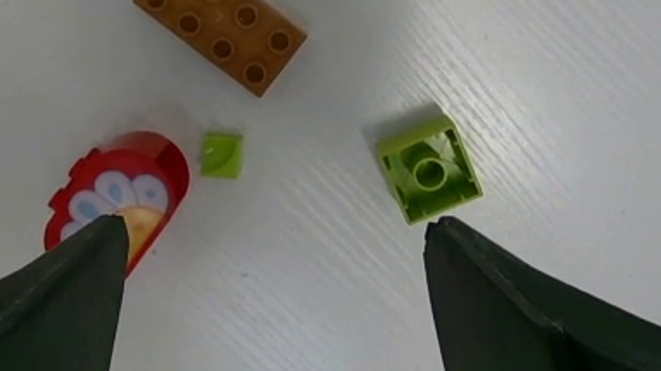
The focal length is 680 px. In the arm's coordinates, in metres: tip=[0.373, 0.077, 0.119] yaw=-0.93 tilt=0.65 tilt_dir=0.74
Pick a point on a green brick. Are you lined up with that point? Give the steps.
Green brick: pixel (425, 164)
Going straight down, the gripper lands at: (299, 116)
Gap right in the image ≈ 0.051 m
Gap up in the image ≈ -0.017 m
Image right, in the arm's axes = (cos(yaw), sin(yaw)) = (cos(-0.93), sin(-0.93)) = (0.598, -0.802)
Image up, in the arm's axes = (-sin(yaw), cos(yaw)) = (0.802, 0.598)
Move = gap right × image right + gap up × image up = 0.051 × (0.598, -0.802) + (-0.017) × (0.802, 0.598) = (0.017, -0.051) m
Target = tip + move = (0.373, 0.077) + (0.017, -0.051) = (0.390, 0.026) m
Distance to move = √(0.017² + (-0.051)²) = 0.054 m
Lined up (within 0.02 m)? 0.054 ≥ 0.02, so no
